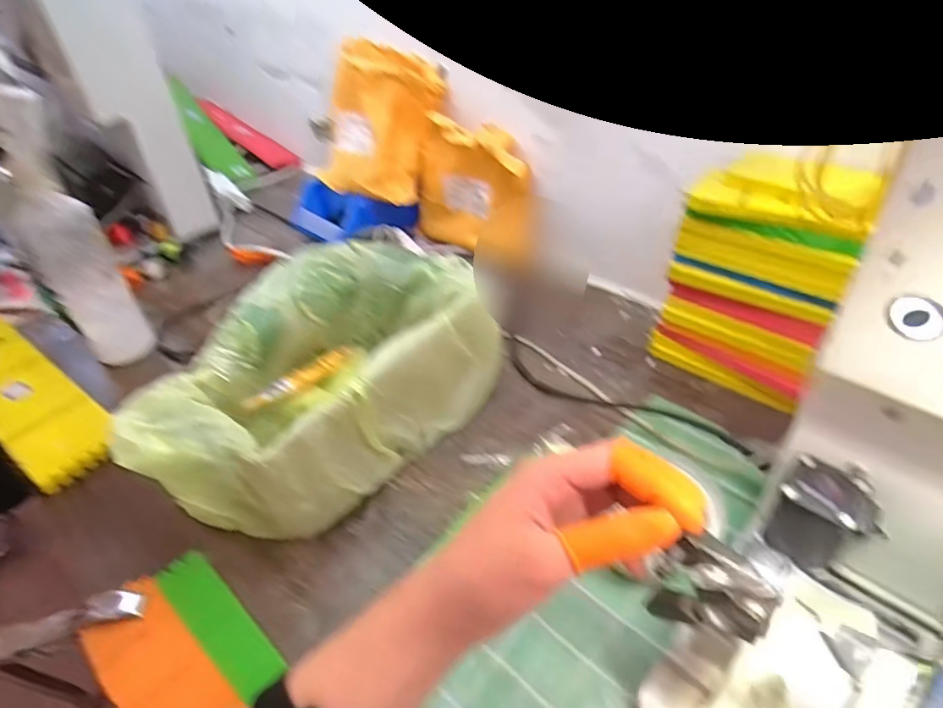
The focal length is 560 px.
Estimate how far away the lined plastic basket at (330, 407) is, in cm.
50.4
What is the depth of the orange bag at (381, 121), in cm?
75.9
